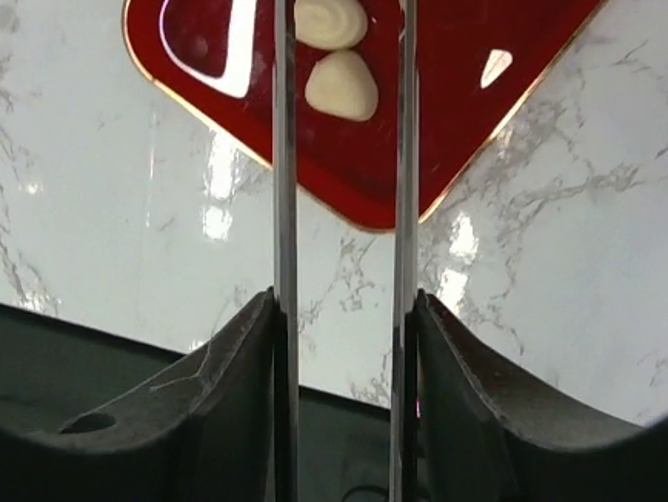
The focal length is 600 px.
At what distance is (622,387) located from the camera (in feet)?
1.04

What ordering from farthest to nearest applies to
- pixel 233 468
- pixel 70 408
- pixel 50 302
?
pixel 70 408 → pixel 50 302 → pixel 233 468

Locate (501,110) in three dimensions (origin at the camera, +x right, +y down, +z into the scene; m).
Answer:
(0.072, -0.061, 0.256)

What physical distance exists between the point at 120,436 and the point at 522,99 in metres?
0.22

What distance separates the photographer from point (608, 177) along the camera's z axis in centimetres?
27.5

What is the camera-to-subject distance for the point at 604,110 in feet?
0.86

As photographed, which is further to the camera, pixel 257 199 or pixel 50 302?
pixel 50 302

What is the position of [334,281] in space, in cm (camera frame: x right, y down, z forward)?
(0.1, 1.6, 32.3)

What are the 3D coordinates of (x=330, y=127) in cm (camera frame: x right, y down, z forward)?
(-0.2, -6.0, 28.8)

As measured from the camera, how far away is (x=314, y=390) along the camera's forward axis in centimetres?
35.3

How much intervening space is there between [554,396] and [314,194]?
208 millimetres

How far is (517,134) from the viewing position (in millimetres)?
275

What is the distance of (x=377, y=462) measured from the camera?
361 mm

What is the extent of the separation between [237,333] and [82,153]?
0.24 meters

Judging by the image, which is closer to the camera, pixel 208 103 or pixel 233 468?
pixel 233 468

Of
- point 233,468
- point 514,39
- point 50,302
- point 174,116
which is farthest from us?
point 50,302

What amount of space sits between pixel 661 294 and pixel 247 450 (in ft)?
0.85

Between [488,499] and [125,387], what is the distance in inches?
13.46

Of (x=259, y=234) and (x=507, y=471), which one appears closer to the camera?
(x=507, y=471)

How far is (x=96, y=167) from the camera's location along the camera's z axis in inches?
12.67

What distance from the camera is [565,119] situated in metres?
0.27

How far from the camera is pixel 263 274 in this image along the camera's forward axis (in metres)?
0.33

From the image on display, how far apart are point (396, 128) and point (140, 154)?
134 millimetres
